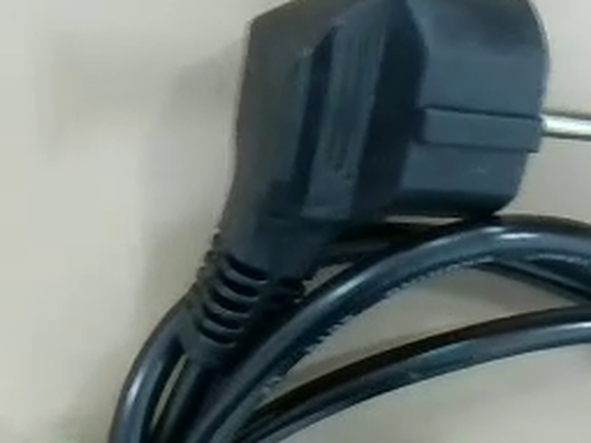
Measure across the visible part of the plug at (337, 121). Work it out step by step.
Physical size ~ 3.4 cm
Opposite edges: (276, 9), (390, 219)
Size in the image = sqrt((390 - 276)**2 + (219 - 9)**2) = 239 px
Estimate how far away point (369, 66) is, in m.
0.107
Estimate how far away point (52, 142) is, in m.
0.139
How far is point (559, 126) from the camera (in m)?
0.136
